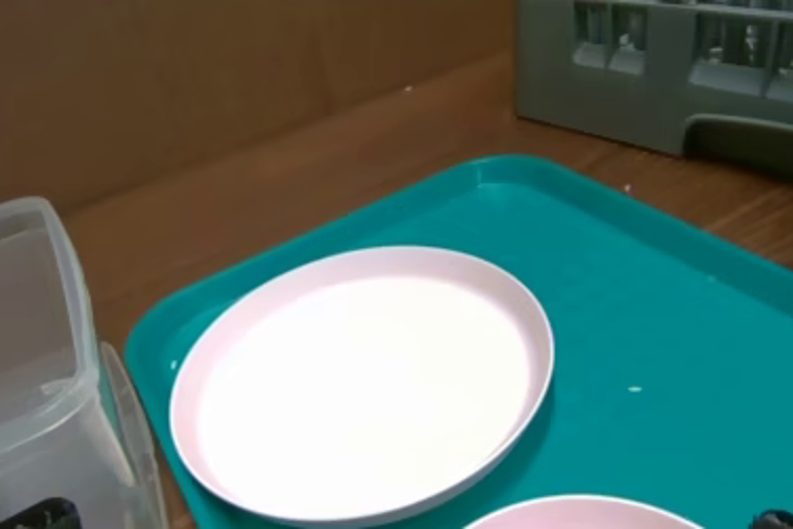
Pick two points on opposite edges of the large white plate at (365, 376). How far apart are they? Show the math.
True size ≈ 18.3 cm
Opposite edges: (177, 450), (547, 327)
Apparent size = √((547 − 177)² + (450 − 327)²) = 390 px
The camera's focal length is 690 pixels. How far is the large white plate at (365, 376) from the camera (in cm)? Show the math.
Distance = focal length × true size ÷ apparent size = 690 × 18.3 ÷ 390 = 32.4 cm
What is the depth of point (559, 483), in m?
0.285
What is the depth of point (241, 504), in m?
0.275
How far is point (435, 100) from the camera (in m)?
0.653
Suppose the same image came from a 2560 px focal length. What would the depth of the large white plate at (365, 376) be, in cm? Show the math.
Distance = focal length × true size ÷ apparent size = 2560 × 18.3 ÷ 390 = 120.1 cm
